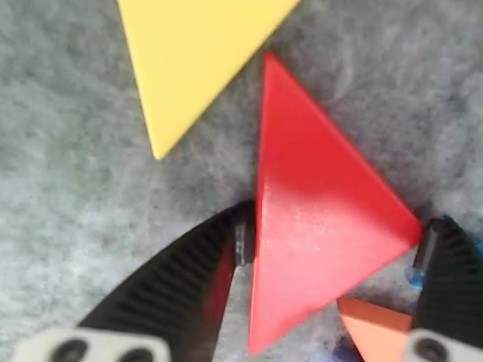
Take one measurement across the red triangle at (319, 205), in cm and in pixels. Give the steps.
True size ≈ 4.1 cm
Opposite edges: (256, 203), (410, 210)
Size in pixels = sqrt((410 - 256)^2 + (210 - 203)^2) = 154 px
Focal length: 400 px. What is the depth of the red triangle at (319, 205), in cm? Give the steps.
Depth = focal length * true size / size in pixels = 400 * 4.1 / 154 = 10.6 cm
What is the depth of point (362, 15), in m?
0.087
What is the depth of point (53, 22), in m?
0.089
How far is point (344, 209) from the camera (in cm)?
10.7
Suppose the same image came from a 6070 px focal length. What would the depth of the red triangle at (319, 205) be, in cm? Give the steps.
Depth = focal length * true size / size in pixels = 6070 * 4.1 / 154 = 161.6 cm
